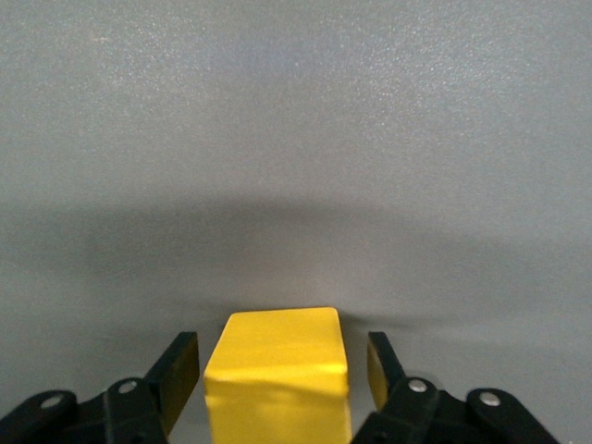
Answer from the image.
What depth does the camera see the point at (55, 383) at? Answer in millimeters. 176 millimeters
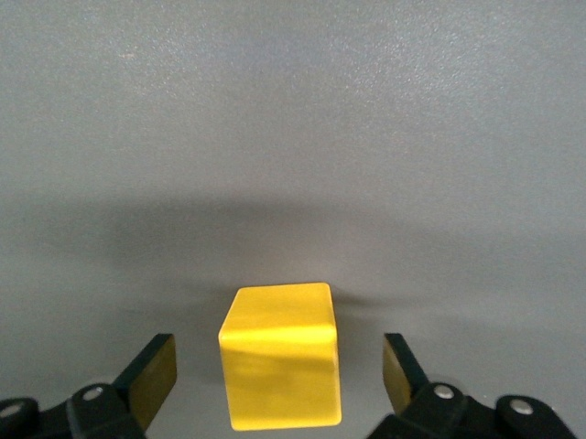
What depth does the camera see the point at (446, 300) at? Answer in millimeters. 196 millimeters
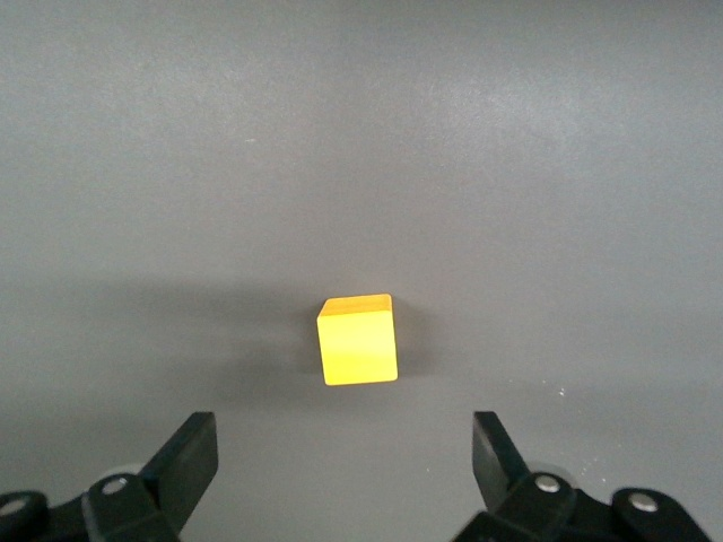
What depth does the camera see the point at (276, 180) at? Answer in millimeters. 323 millimeters
